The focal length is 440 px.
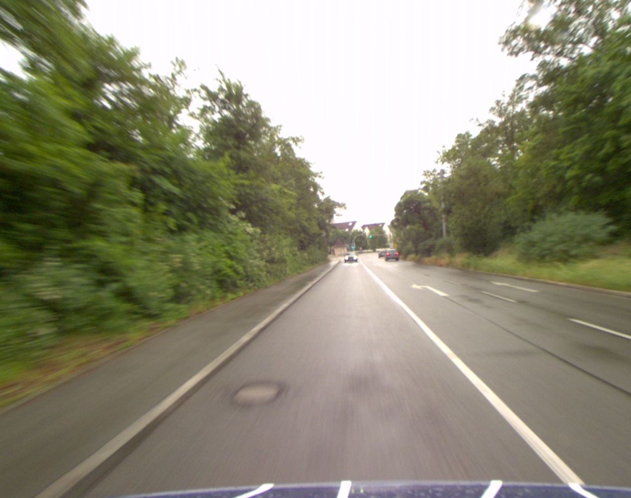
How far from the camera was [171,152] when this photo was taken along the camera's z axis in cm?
1391

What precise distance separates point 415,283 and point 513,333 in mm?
10224

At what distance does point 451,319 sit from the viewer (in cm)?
900

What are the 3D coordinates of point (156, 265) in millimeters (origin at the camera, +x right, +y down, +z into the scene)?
(-3790, 403, 11055)

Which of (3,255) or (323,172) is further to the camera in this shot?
(323,172)

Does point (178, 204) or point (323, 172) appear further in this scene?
point (323, 172)

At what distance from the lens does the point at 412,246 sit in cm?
6049

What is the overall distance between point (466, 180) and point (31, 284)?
26.5m

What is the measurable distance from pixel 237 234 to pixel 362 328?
768cm

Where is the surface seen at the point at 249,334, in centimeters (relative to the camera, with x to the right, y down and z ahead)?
(-121, 164, 861)

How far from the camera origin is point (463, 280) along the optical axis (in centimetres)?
1763

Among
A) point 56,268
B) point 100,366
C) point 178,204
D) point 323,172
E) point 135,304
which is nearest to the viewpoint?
point 100,366

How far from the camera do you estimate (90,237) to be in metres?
8.53

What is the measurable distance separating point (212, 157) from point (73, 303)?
46.7 feet

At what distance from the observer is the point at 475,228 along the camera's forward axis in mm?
28576

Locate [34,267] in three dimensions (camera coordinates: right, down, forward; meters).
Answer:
(-4.41, 0.30, 7.39)

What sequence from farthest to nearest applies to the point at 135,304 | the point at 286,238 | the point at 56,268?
the point at 286,238
the point at 135,304
the point at 56,268

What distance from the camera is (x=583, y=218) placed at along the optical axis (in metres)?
16.4

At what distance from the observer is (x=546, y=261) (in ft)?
57.2

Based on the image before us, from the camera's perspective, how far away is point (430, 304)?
37.0 feet

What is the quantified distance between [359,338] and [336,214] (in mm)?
57988

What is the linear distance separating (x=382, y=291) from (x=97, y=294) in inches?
352

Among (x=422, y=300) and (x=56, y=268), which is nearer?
(x=56, y=268)
